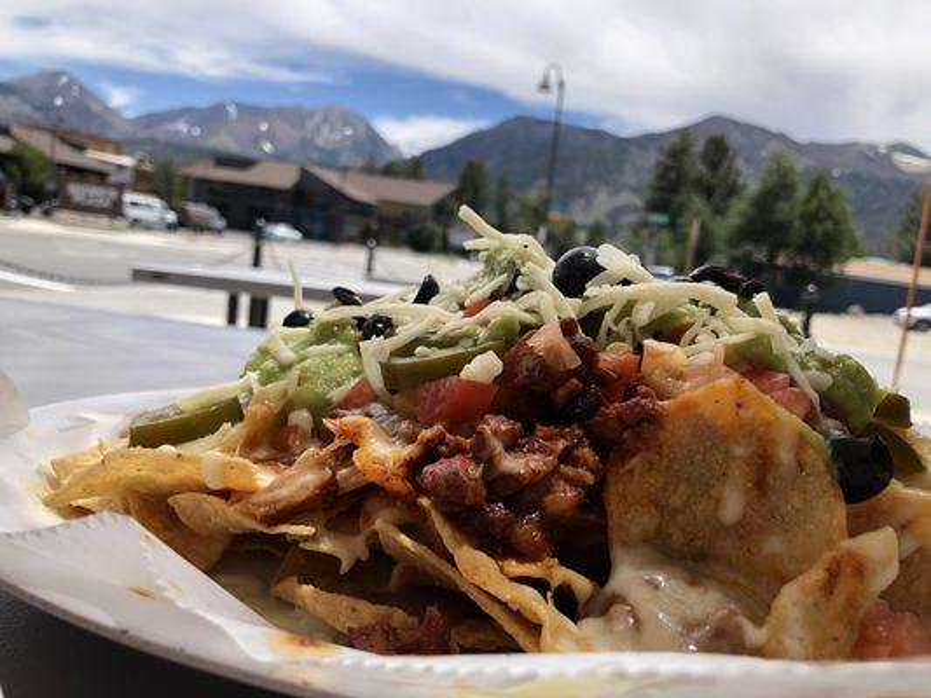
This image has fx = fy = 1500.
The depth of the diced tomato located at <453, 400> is 34.6 cm.
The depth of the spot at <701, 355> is 34.9 cm.
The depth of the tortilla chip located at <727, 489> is 32.2 cm.
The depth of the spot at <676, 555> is 32.1 cm.
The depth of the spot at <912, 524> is 32.9 cm.
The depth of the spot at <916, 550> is 32.6 cm.
